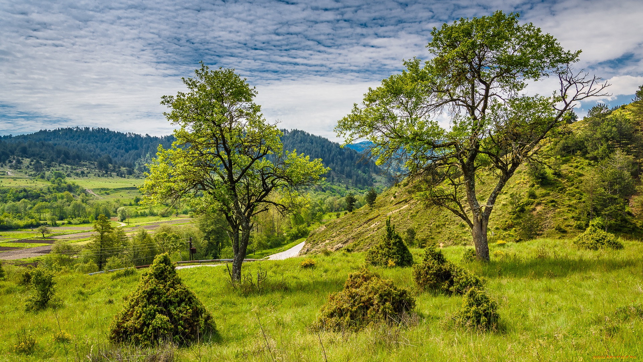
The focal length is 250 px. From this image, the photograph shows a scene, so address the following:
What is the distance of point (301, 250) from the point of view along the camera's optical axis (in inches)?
2245

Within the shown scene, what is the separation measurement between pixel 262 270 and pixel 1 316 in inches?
429

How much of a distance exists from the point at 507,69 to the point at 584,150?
57.4 meters

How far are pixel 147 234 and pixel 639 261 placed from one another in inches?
2825

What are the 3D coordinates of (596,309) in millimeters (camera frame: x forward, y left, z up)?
(5867, -6437, -2997)

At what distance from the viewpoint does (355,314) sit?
21.9ft

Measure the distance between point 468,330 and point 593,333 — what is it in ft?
6.49

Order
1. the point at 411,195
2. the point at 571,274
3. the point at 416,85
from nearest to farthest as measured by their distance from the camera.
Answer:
the point at 571,274
the point at 416,85
the point at 411,195

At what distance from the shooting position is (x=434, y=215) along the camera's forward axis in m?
43.6

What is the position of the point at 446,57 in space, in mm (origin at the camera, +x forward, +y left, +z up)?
(10812, -5394, 5336)

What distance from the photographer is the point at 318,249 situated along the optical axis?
50531 mm

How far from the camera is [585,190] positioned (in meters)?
37.8

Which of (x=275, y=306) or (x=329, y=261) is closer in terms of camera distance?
(x=275, y=306)

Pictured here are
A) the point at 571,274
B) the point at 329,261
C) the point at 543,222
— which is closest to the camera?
the point at 571,274

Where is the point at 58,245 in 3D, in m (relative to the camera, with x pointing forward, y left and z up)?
(49.81, 52.26, -12.81)

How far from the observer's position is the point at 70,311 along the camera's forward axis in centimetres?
1075

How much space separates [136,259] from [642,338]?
62733 mm

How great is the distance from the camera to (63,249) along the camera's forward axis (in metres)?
50.4

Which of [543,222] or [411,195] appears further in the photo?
[543,222]

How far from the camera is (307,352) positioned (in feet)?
14.6

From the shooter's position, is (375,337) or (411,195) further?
(411,195)

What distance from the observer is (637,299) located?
604cm

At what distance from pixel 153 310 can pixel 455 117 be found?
42.2 ft
